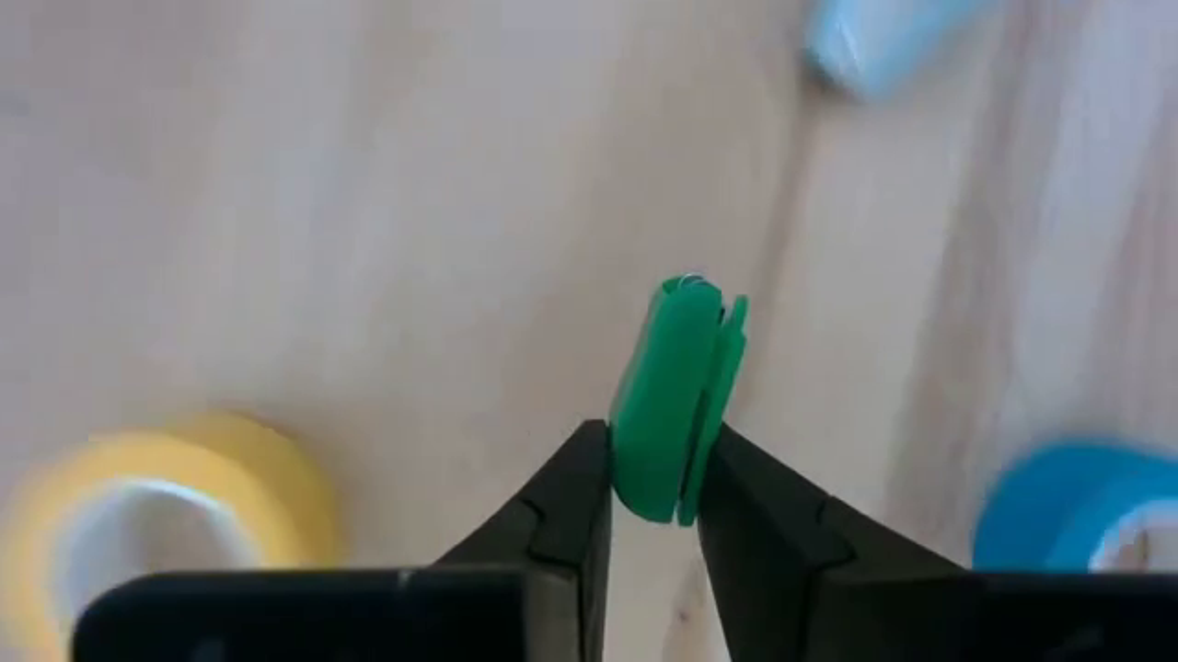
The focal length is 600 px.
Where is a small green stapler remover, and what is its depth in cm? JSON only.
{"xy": [672, 398], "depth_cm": 9.5}
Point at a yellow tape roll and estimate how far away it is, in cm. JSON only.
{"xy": [175, 525], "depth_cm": 12.6}
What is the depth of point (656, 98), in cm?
15.1
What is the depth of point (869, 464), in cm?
16.0
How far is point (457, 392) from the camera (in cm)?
15.2
